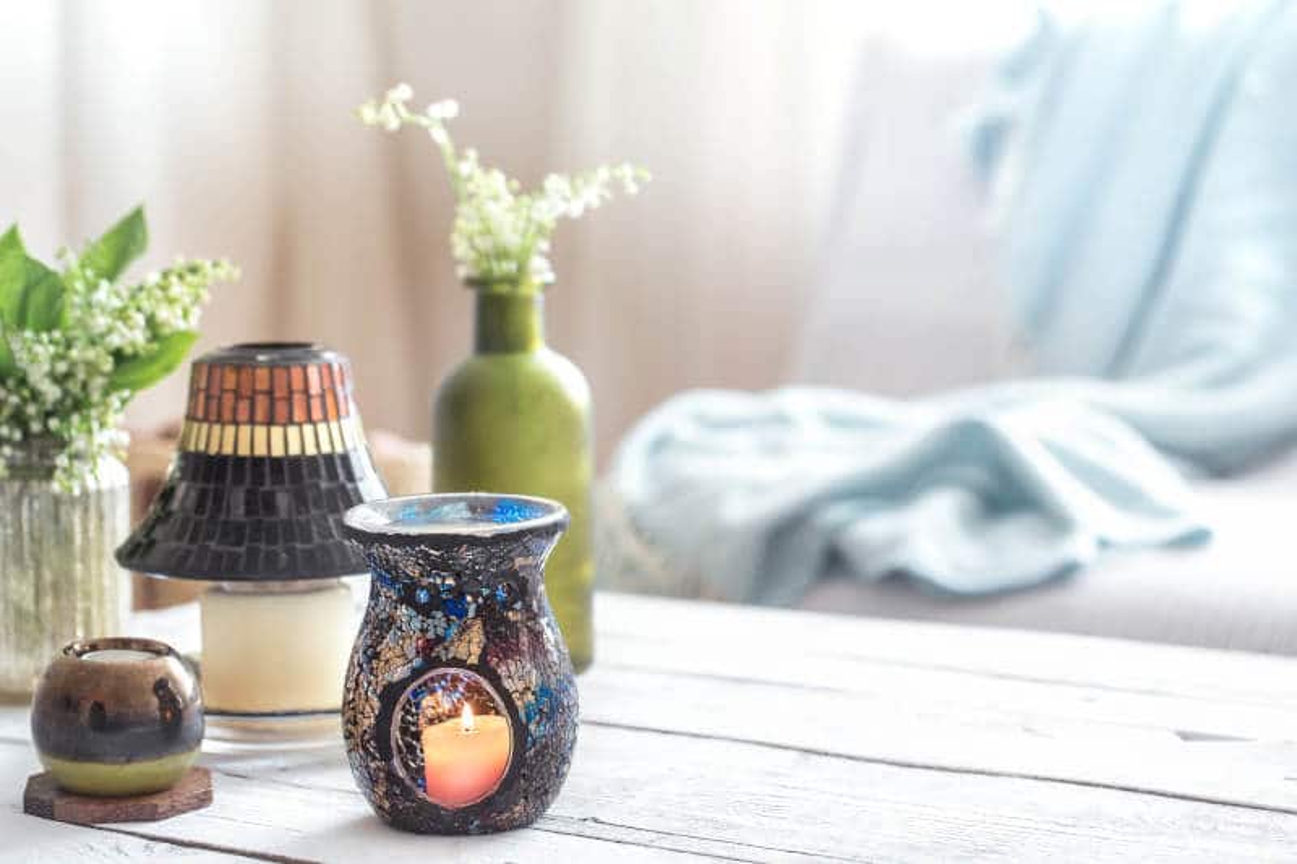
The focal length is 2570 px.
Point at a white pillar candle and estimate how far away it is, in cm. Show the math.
Position in the image: (276, 647)
Endpoints: (203, 665), (355, 628)
Span in pixels = sqrt((355 - 203)^2 + (665 - 628)^2) = 156 px
Real span: about 7.4 cm
Distance = focal length * real span / span in pixels = 2570 * 7.4 / 156 = 121.9 cm
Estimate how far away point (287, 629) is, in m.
1.204
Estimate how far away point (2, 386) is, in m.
1.244
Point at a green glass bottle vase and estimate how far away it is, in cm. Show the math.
Position in the image: (524, 440)
Endpoints: (482, 287), (586, 667)
Span in pixels = sqrt((586 - 482)^2 + (667 - 287)^2) = 394 px
Real span: about 20.1 cm
Distance = focal length * real span / span in pixels = 2570 * 20.1 / 394 = 131.1 cm
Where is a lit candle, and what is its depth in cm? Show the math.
Position in the image: (466, 757)
Endpoints: (435, 801), (495, 715)
Span in pixels = sqrt((495 - 435)^2 + (801 - 715)^2) = 105 px
Real span: about 4.3 cm
Distance = focal length * real span / span in pixels = 2570 * 4.3 / 105 = 105.2 cm
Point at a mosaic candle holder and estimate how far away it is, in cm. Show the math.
Position in the image: (266, 530)
Endpoints: (263, 346), (266, 731)
Span in pixels = sqrt((266 - 263)^2 + (731 - 346)^2) = 385 px
Real span: about 17.9 cm
Distance = focal length * real span / span in pixels = 2570 * 17.9 / 385 = 119.5 cm
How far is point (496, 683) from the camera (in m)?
1.055
